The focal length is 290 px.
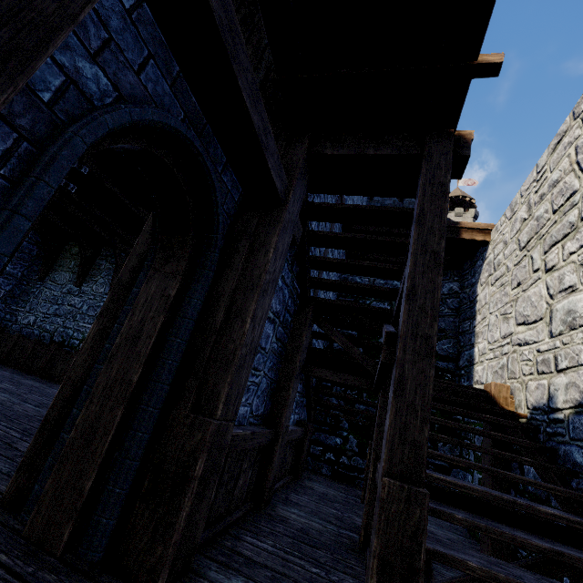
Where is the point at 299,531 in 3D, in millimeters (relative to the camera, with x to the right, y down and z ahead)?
(87, 2704, 3283)

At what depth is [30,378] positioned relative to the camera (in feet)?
28.1

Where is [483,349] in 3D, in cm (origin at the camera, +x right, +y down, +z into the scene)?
(391, 118, 595)

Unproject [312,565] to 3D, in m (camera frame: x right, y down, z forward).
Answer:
(0.19, 2.49, 2.65)

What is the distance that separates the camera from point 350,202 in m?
9.60

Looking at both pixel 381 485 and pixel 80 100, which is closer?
pixel 80 100

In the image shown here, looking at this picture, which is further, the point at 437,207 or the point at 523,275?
the point at 523,275

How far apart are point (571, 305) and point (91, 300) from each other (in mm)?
12851

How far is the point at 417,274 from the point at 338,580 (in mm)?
2703

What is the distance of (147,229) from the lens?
10.3 feet

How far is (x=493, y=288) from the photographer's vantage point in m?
5.93

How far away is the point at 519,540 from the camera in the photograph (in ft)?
6.72

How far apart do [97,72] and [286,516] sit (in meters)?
4.55

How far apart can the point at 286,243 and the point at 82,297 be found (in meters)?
11.0

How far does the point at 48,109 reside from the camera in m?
1.29

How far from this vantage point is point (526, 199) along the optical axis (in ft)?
16.6

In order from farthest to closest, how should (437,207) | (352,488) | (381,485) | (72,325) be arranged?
(72,325) → (352,488) → (437,207) → (381,485)

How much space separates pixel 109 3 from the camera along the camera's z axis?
1.47 m

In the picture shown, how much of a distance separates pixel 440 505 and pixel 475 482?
400cm

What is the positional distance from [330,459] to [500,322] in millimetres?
4783

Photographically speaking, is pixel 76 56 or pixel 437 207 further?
pixel 437 207

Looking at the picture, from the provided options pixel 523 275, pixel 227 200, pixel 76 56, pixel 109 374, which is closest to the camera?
pixel 76 56

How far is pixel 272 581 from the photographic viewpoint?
2.24m
